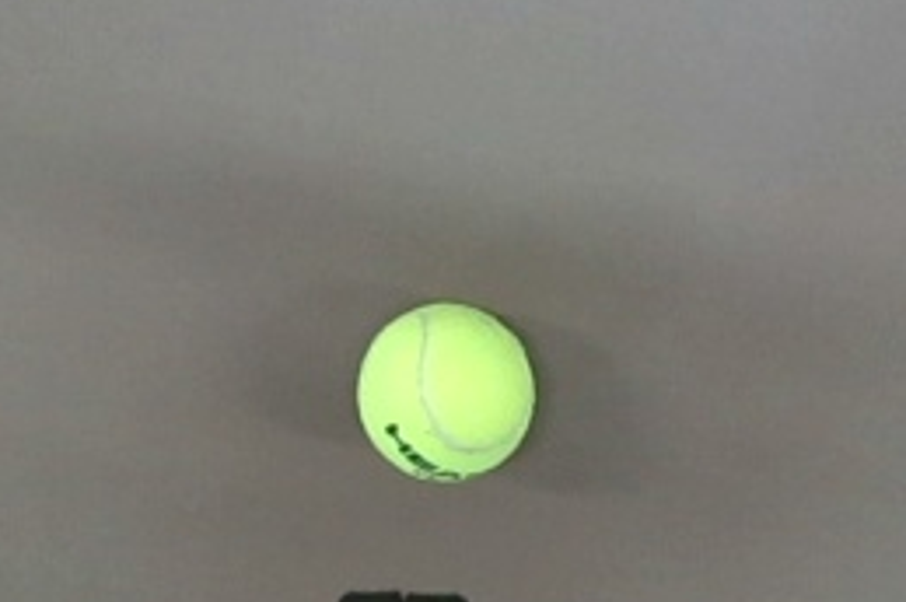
the tennis ball width: 6.6 cm
camera range to the tennis ball: 47.2 cm
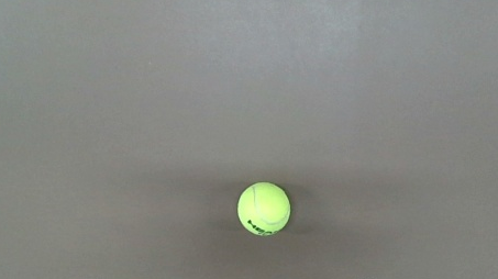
the small fuzzy yellow-green tennis ball width: 6.6 cm
camera range to the small fuzzy yellow-green tennis ball: 50.5 cm
